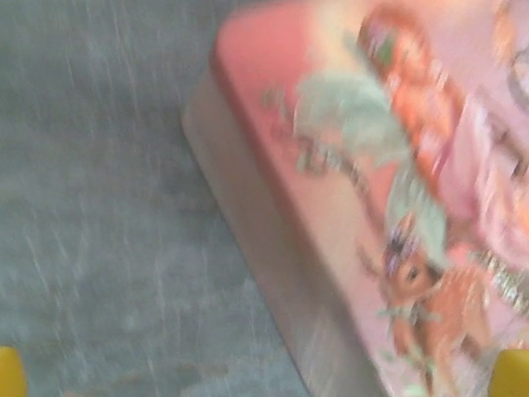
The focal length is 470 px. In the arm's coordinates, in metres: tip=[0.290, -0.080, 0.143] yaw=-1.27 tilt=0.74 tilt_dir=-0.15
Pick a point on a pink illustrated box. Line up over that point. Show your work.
Pink illustrated box: at (411, 130)
Where the gripper would land: (152, 327)
Error right in the image ~ 0.083 m
Error up in the image ~ 0.076 m
Image right, in the arm's axes = (cos(yaw), sin(yaw)) = (cos(-1.27), sin(-1.27)) = (0.296, -0.955)
Image up, in the arm's axes = (-sin(yaw), cos(yaw)) = (0.955, 0.296)
Move = error right * image right + error up * image up = 0.083 * (0.296, -0.955) + 0.076 * (0.955, 0.296) = (0.097, -0.057) m
New position = tip + move = (0.290, -0.080) + (0.097, -0.057) = (0.387, -0.137) m
Length of the move = sqrt(0.097**2 + (-0.057)**2) = 0.113 m
Already lined up (within 0.02 m)? 0.113 >= 0.02, so no
